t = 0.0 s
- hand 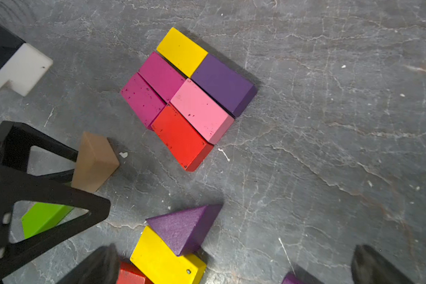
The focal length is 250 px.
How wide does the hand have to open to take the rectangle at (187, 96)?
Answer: around 29 mm
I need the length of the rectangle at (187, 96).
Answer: around 62 mm
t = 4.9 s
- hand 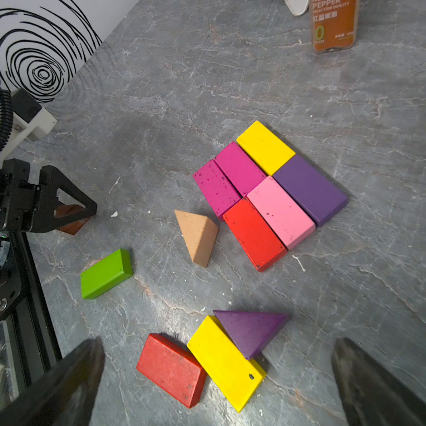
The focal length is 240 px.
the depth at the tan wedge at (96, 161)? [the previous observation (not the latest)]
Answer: around 237 mm
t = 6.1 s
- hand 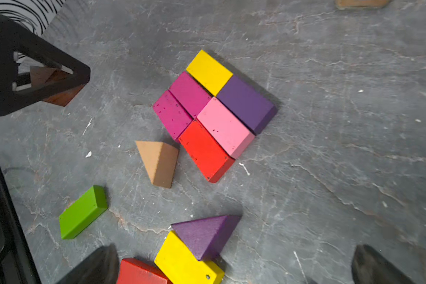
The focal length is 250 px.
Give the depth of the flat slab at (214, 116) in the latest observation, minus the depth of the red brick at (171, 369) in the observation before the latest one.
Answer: 54 mm
